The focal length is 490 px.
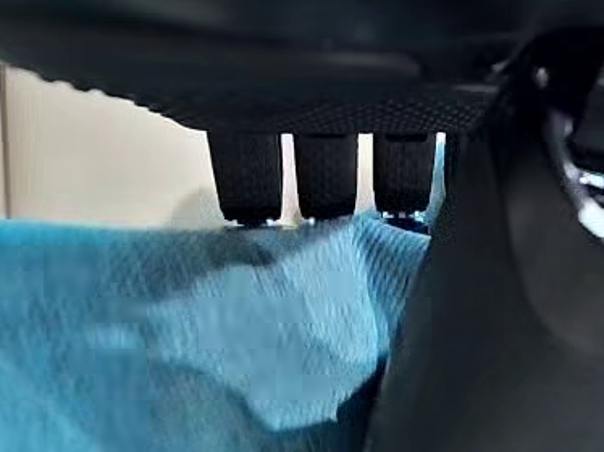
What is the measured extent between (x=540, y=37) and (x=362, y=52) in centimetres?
2.3

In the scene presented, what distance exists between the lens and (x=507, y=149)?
59mm

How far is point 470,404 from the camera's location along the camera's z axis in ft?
0.235

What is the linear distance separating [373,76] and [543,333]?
0.042 meters

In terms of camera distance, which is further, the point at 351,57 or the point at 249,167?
the point at 249,167

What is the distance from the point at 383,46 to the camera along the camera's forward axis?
0.204 feet

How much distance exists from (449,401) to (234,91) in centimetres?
5.9

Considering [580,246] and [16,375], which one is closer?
[580,246]

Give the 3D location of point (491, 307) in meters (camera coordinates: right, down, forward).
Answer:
(0.026, 0.011, 0.065)

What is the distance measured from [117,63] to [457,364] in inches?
2.65

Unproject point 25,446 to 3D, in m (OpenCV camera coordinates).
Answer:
(-0.062, 0.049, 0.126)

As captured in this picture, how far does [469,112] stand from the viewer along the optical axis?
0.246 ft

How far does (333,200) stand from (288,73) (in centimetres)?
5.9

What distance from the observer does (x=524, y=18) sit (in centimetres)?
5.4

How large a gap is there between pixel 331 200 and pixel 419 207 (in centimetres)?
2.3

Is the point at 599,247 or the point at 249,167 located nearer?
the point at 599,247

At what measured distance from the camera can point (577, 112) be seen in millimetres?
58

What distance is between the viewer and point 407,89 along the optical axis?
72 mm

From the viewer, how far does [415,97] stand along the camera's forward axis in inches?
2.91

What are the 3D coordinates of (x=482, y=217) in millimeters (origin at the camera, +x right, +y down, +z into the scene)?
(25, -1, 65)

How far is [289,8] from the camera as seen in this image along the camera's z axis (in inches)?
2.37
